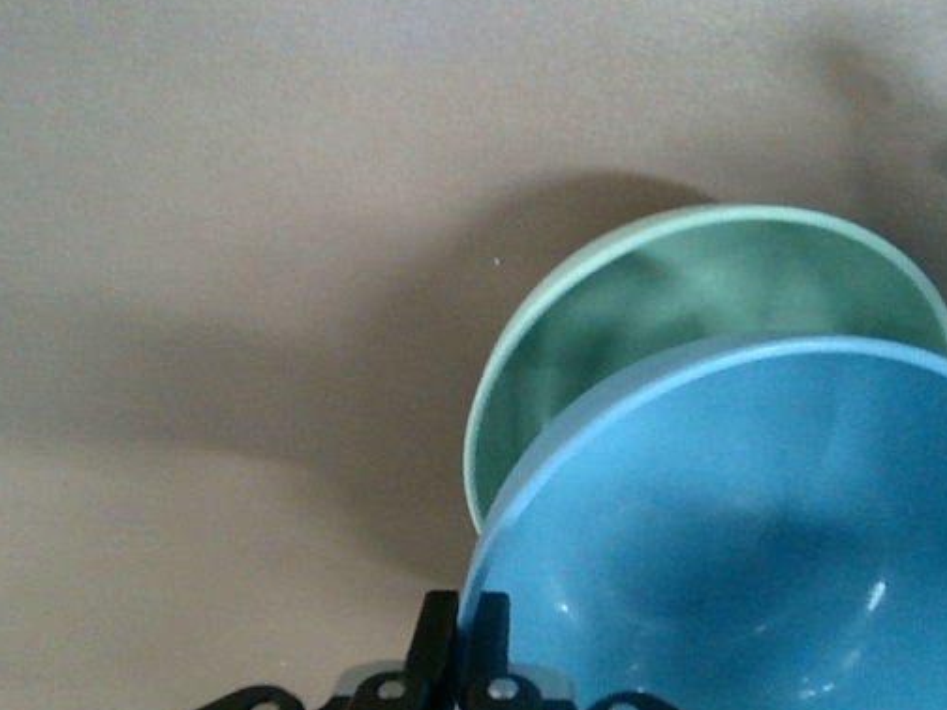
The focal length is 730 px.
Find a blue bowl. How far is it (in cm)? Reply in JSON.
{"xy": [803, 538], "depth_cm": 19.0}
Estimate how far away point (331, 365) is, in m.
0.228
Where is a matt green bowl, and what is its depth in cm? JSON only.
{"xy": [683, 275], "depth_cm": 21.8}
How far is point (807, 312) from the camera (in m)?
0.221
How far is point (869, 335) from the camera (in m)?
0.212
